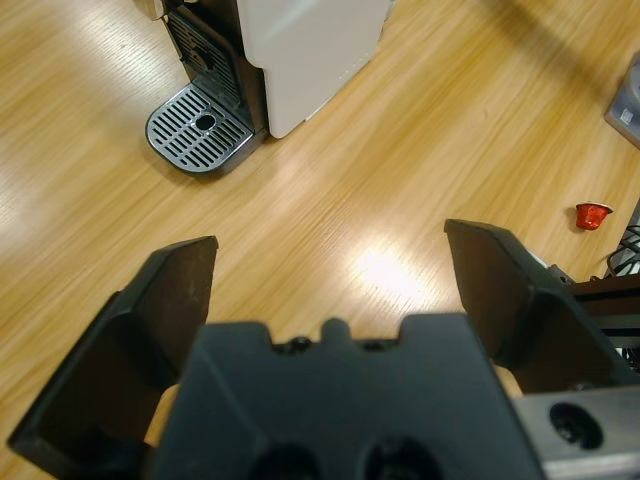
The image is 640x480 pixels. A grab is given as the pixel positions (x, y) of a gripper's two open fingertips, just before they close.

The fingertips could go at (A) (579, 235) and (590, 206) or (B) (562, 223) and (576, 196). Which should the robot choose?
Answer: A

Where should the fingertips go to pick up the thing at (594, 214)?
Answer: [[572, 197], [592, 239]]

